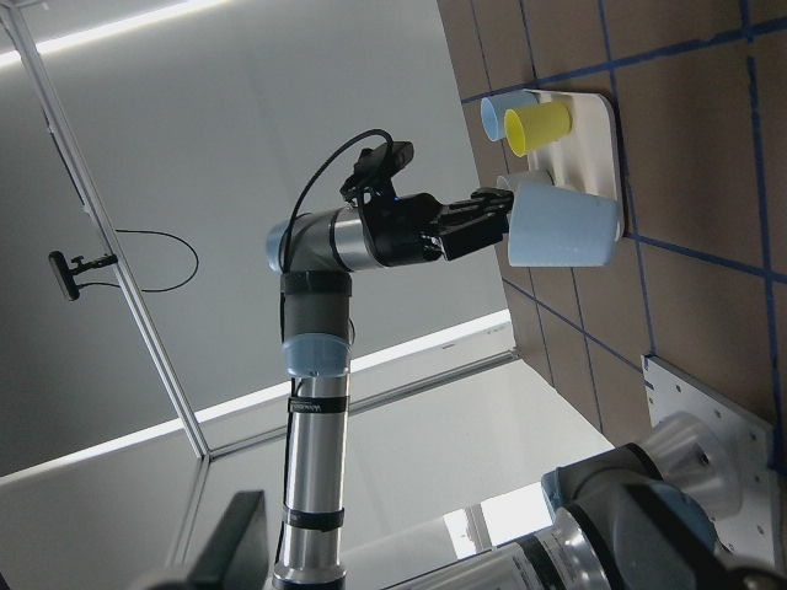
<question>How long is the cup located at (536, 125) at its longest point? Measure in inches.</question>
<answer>about 4.0 in</answer>
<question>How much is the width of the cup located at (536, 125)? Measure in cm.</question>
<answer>about 6.5 cm</answer>
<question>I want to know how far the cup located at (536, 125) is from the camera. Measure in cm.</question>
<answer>about 89.1 cm</answer>
